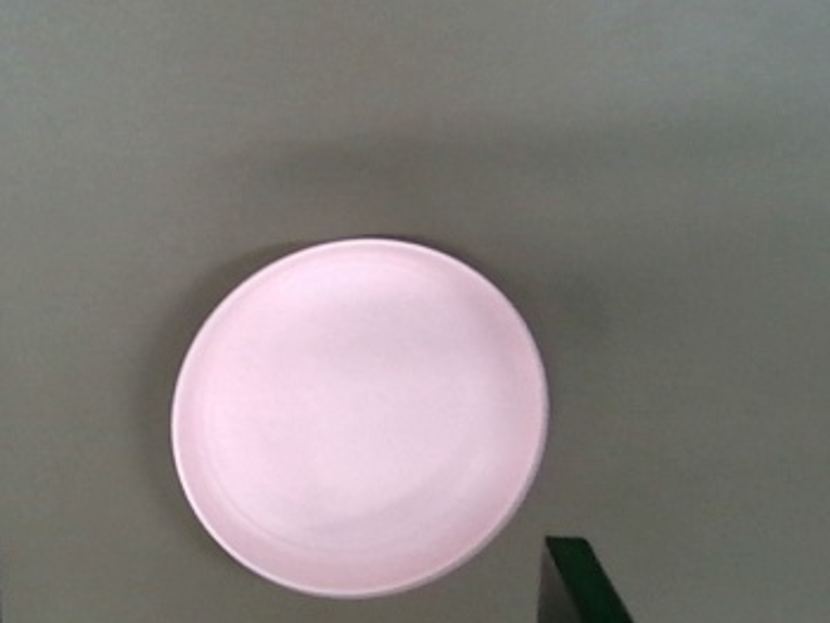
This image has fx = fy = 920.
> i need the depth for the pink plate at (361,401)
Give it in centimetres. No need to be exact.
That's 51 centimetres.
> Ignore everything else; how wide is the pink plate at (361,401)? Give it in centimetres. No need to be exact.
It's about 20 centimetres across.
